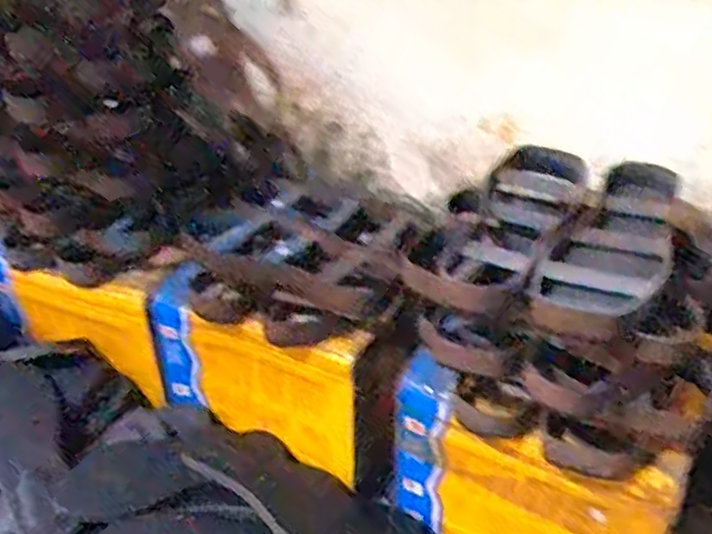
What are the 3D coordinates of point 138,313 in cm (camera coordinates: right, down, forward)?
(-26.7, 5.7, 92.6)

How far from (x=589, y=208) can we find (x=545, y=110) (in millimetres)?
177

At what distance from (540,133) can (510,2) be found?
0.464 ft

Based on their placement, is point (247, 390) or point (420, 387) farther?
point (247, 390)

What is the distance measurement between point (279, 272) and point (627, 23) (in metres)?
0.422

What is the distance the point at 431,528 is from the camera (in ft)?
2.651

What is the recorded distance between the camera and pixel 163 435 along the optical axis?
0.858 m

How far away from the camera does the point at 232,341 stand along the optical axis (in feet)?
2.758

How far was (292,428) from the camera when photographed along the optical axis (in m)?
0.858

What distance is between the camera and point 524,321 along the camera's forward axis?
0.606 m

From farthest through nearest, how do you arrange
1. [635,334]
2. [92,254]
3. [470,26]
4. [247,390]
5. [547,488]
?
1. [92,254]
2. [247,390]
3. [470,26]
4. [547,488]
5. [635,334]

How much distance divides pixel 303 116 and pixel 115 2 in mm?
249

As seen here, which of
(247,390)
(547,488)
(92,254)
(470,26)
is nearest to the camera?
(547,488)

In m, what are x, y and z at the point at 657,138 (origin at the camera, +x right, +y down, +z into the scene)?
(0.300, -0.128, 0.762)

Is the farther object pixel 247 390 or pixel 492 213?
pixel 247 390

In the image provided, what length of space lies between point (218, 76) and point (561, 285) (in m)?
0.601

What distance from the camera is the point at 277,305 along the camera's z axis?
79.0cm

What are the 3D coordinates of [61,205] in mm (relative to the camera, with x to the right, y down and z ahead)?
(-365, -76, 935)

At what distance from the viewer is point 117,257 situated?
109.4 cm

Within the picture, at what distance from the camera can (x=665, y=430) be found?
620 mm

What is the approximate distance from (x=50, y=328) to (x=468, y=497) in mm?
529

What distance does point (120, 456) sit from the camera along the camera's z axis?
836 mm

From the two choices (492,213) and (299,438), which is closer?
(492,213)
